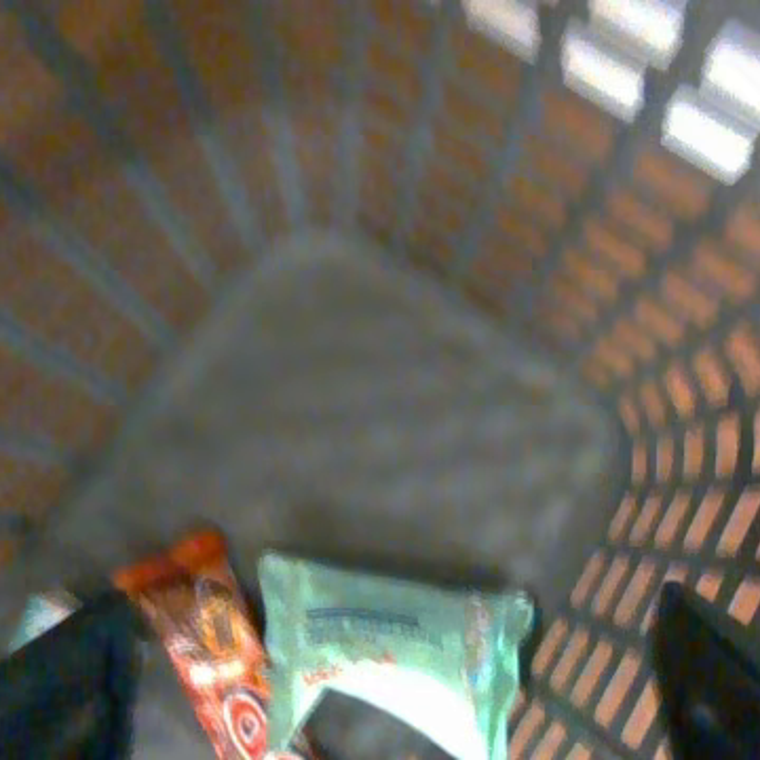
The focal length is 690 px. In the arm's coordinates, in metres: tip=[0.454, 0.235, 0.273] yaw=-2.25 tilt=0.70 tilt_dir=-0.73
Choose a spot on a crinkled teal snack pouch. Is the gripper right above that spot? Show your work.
Crinkled teal snack pouch: at (400, 642)
Where the gripper would land: (372, 571)
Error right in the image ≈ 0.014 m
Error up in the image ≈ -0.033 m
Image right, in the arm's axes = (cos(yaw), sin(yaw)) = (cos(-2.25), sin(-2.25)) = (-0.628, -0.778)
Image up, in the arm's axes = (-sin(yaw), cos(yaw)) = (0.778, -0.628)
Move = error right × image right + error up × image up = 0.014 × (-0.628, -0.778) + (-0.033) × (0.778, -0.628) = (-0.034, 0.010) m
Goal = tip + move = (0.454, 0.235) + (-0.034, 0.010) = (0.420, 0.245) m
Distance to move = √((-0.034)² + 0.010²) = 0.035 m
Lined up (within 0.02 m)? 0.035 ≥ 0.02, so no
